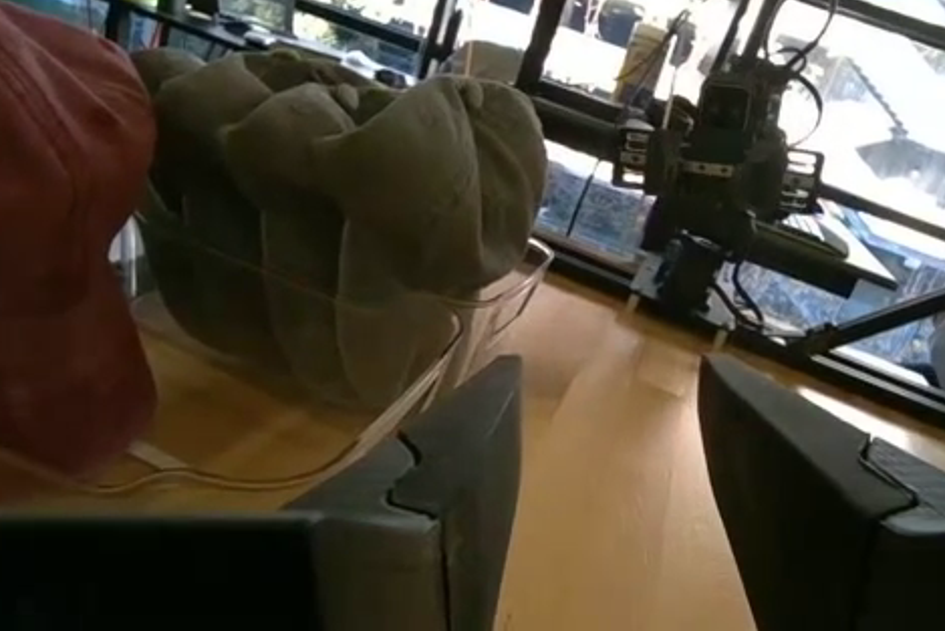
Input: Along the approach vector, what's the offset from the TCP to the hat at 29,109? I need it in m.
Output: 0.166m
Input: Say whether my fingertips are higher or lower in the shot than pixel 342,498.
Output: Higher
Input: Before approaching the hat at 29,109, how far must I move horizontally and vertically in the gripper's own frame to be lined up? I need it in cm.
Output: Left 22.1cm, up 3.0cm
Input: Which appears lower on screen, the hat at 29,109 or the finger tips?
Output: The finger tips
